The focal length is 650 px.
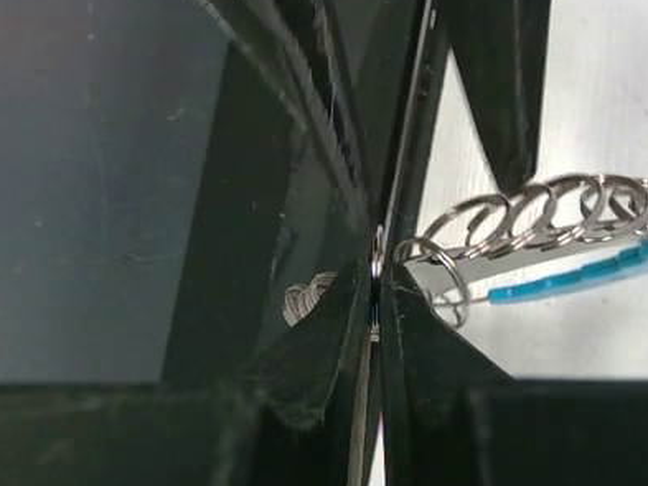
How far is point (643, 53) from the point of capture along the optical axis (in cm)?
31.7

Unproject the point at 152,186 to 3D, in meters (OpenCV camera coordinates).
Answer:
(-0.119, -0.040, 0.465)

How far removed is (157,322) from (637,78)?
333 mm

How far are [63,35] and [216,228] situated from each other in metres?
0.23

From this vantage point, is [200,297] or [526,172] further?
[200,297]

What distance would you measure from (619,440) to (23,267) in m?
0.54

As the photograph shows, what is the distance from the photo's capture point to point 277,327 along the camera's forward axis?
1.332ft

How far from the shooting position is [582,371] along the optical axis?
319 millimetres

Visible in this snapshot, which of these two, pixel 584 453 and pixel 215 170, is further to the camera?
pixel 215 170

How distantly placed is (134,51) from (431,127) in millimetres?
245

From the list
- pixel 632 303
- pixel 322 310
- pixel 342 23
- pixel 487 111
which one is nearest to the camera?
pixel 322 310

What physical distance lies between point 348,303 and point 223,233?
1.063 ft

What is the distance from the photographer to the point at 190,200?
448 millimetres

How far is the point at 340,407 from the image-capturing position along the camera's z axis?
7.8 centimetres

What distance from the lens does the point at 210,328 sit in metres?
0.43

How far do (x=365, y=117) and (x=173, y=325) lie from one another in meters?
0.19

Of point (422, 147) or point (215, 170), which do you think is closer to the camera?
point (422, 147)

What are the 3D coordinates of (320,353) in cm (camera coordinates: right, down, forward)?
(0.0, 1.5, 9.3)

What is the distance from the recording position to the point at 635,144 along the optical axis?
31.6cm

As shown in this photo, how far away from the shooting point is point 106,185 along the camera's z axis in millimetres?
486

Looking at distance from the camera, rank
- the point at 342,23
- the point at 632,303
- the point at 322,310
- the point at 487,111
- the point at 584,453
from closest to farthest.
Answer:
the point at 584,453 < the point at 322,310 < the point at 487,111 < the point at 632,303 < the point at 342,23

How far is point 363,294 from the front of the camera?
0.415ft

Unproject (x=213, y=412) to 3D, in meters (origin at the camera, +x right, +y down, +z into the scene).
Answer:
(-0.006, 0.009, 0.035)
